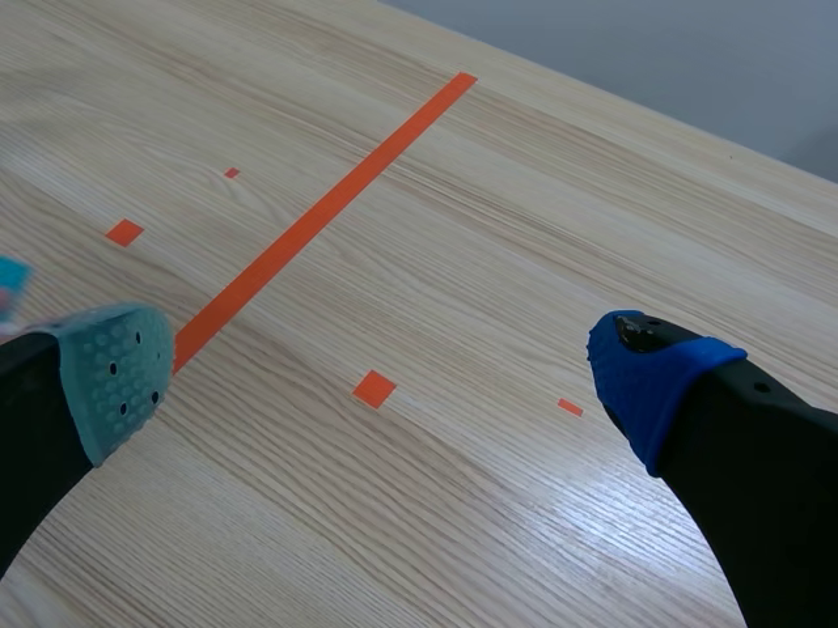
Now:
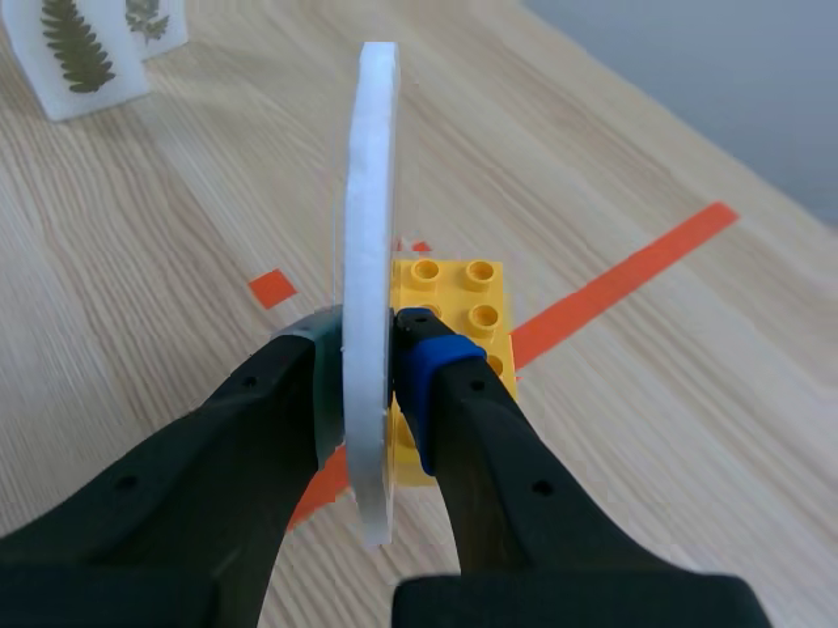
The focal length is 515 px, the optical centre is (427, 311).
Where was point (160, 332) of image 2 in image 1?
[49, 285]
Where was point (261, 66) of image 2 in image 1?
[61, 77]
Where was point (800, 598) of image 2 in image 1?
[536, 303]
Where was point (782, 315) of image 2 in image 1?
[516, 138]
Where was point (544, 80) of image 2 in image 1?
[305, 20]
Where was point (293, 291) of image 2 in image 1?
[142, 229]
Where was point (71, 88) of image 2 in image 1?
out of view
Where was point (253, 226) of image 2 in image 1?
[96, 197]
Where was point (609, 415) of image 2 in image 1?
[393, 237]
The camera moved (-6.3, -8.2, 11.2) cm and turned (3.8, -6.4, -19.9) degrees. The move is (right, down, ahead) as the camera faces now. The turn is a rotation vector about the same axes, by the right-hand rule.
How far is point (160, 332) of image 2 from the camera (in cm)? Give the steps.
Match in image 1: (49, 285)
Lens distortion: small
Without the rotation = (49, 285) rotated by (-3.8, 6.4, 19.9) degrees = (156, 211)
Shift in y = 211 - 332 = -121 px
Pixels from centre = 211 - 311 = -100 px
Depth = (focal length · move down - pixels from centre · move ahead) / shift = (515 · (-8.2) - (-100) · 11.2) / (-121) = (-4223 - (-1120)) / (-121) = -3103 / (-121) = 25.6 cm
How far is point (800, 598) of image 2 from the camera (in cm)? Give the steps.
Match in image 1: (536, 303)
Lens distortion: small
Without the rotation = (536, 303) rotated by (-3.8, 6.4, 19.9) degrees = (587, 386)
Shift in x = 587 - 800 = -213 px
Pixels from centre = 587 - 427 = 160 px
Depth = (focal length · move right - pixels from centre · move ahead) / shift = (515 · (-6.3) - 160 · 11.2) / (-213) = (-3244.5 - 1792) / (-213) = -5036.5 / (-213) = 23.6 cm
